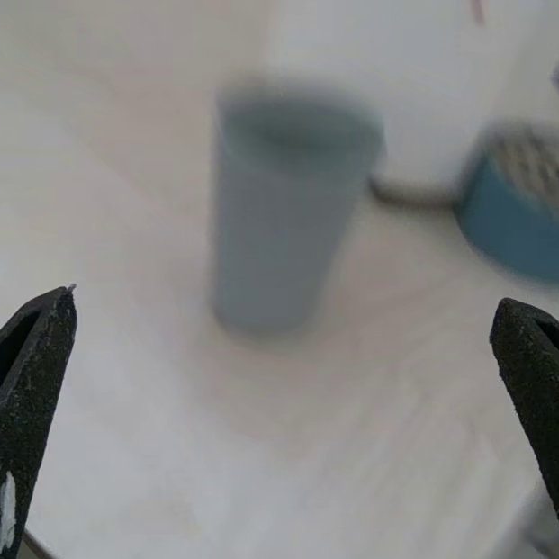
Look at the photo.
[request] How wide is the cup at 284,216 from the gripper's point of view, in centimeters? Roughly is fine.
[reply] ~7 cm
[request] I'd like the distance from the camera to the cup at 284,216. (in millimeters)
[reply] ~255 mm
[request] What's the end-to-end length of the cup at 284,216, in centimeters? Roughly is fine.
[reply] ~12 cm
